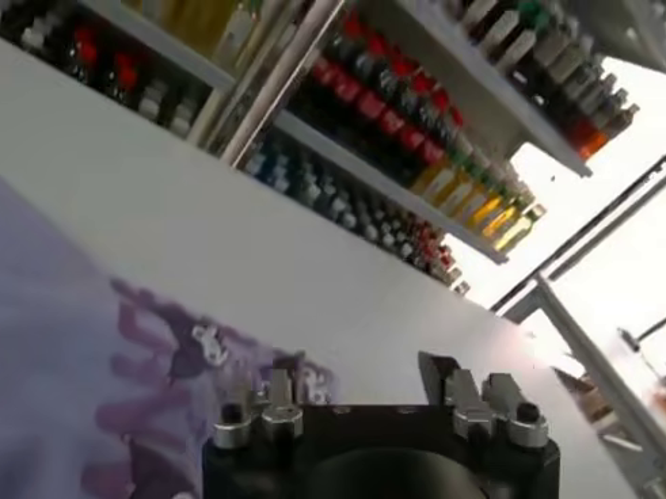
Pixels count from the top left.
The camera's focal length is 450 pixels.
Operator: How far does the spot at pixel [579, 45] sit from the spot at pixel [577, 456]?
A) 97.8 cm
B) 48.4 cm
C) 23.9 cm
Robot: A
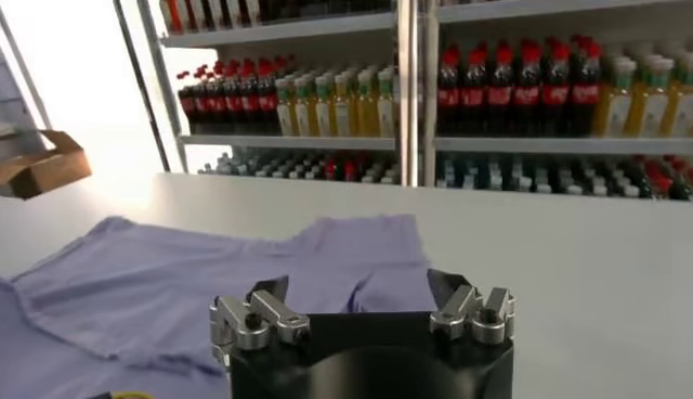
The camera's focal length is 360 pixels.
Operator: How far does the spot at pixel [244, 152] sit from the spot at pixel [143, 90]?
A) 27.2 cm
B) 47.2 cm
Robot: B
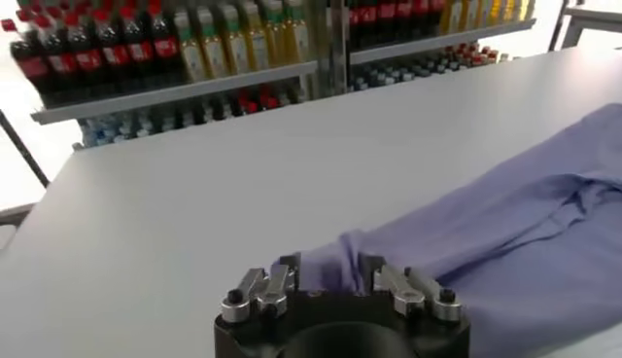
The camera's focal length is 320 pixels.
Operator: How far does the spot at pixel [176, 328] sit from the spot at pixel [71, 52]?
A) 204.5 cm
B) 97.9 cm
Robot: B
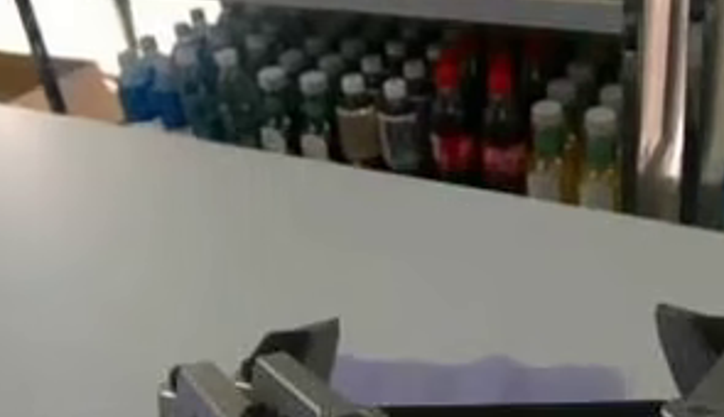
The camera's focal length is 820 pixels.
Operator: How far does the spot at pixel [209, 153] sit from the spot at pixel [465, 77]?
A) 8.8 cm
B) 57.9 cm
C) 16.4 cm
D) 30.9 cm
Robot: B
